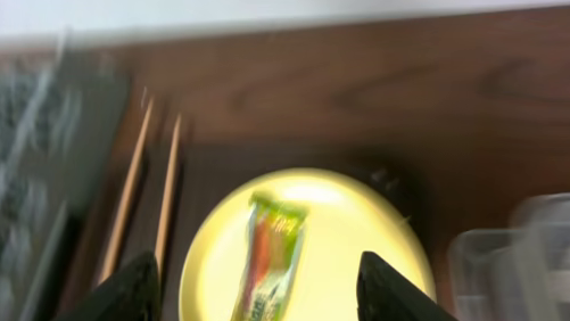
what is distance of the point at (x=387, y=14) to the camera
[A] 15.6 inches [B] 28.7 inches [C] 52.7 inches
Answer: [A]
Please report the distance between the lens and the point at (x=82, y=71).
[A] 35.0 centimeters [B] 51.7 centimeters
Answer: [A]
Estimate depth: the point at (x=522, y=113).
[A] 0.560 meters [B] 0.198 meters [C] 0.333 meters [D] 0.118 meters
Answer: [C]
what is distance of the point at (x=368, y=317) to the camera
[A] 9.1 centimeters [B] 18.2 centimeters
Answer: [A]
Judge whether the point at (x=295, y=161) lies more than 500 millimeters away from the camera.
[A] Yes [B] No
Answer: [B]
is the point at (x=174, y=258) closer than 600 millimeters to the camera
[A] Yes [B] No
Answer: [A]
